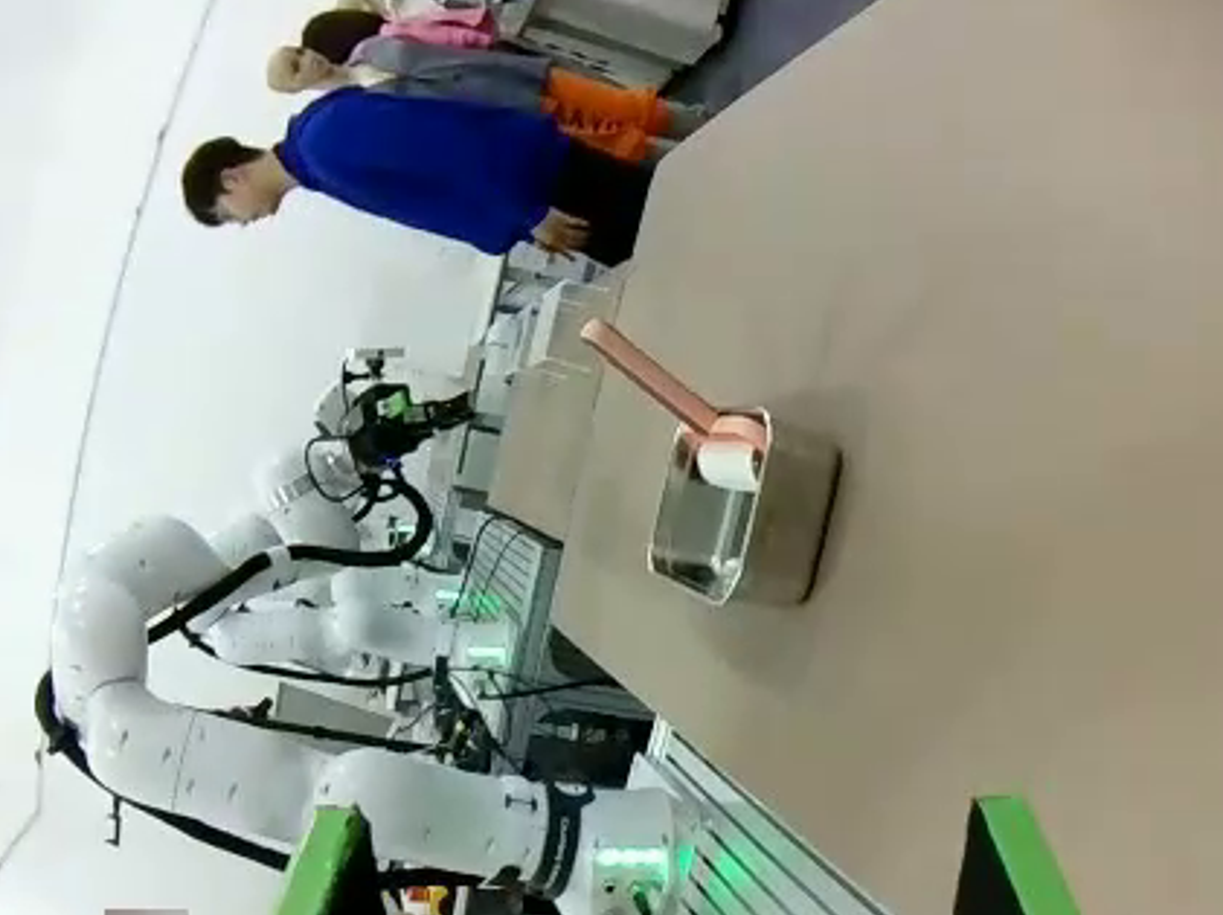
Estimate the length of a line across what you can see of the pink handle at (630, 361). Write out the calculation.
Actual size ≈ 10.8 cm
Endpoints: (584, 323), (711, 426)
Size in the image = √((711 - 584)² + (426 - 323)²) = 164 px
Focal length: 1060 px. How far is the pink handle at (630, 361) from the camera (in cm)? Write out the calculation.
Distance from the camera = focal length × actual size / size in the image = 1060 × 10.8 / 164 = 69.8 cm
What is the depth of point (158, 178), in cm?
409.8
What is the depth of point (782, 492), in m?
0.637
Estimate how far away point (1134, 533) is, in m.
0.410
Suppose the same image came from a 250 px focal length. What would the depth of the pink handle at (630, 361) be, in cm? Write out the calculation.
Distance from the camera = focal length × actual size / size in the image = 250 × 10.8 / 164 = 16.5 cm
